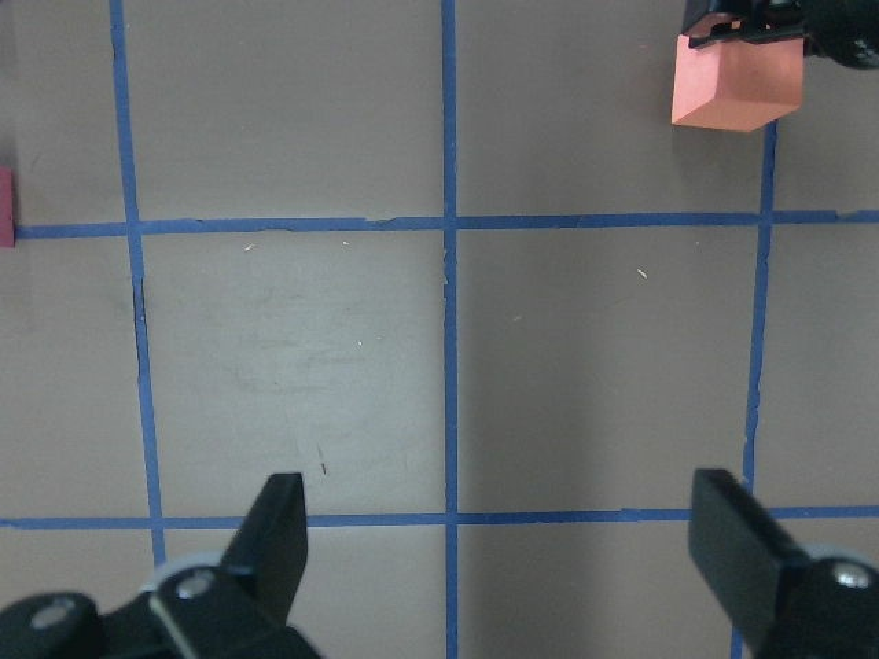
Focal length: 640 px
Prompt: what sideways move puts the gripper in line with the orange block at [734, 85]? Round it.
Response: The TCP must translate sideways to align with the orange block at [734, 85], by 16 centimetres to the right.

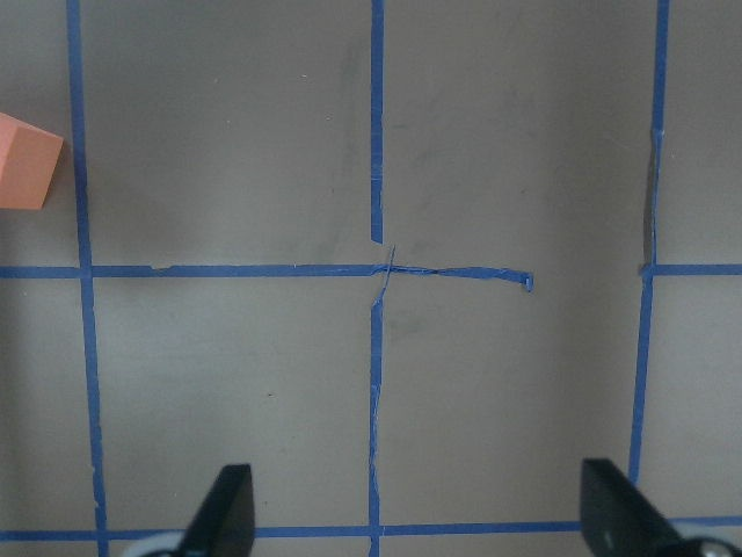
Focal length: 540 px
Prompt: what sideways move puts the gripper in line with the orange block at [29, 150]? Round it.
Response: The TCP must translate sideways to align with the orange block at [29, 150], by 27 centimetres to the left.

